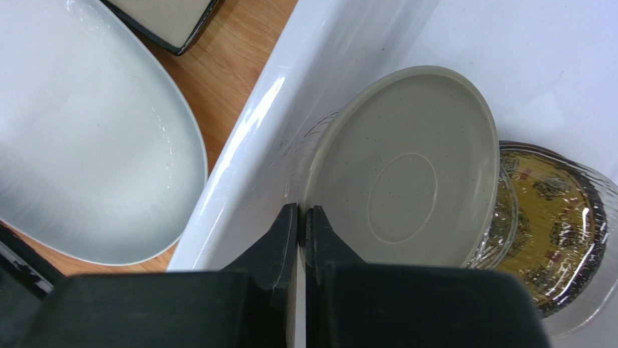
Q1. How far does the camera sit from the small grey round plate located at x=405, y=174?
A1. Roughly 17.3 centimeters.

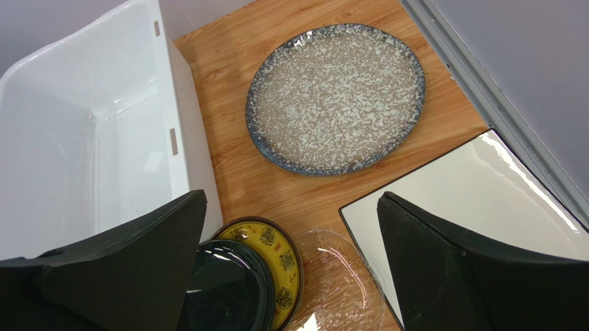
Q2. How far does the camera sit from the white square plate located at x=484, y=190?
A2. Roughly 35.6 centimeters.

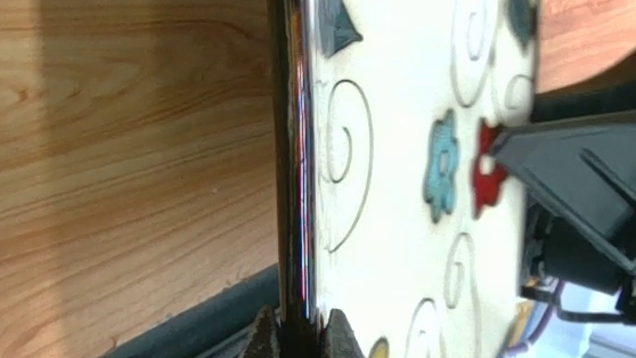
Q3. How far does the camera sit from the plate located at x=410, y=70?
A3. Roughly 21.2 centimeters.

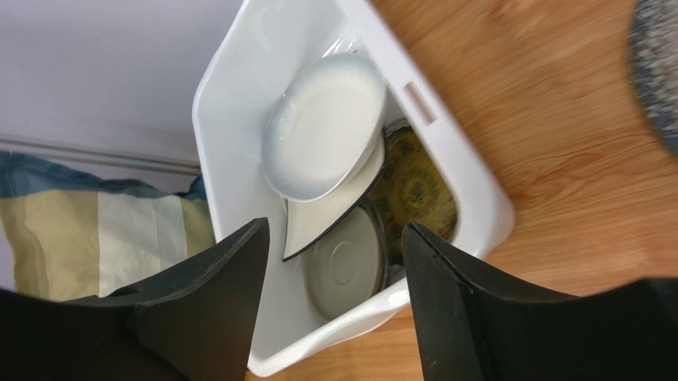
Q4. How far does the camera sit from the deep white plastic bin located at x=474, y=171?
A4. Roughly 20.1 centimeters.

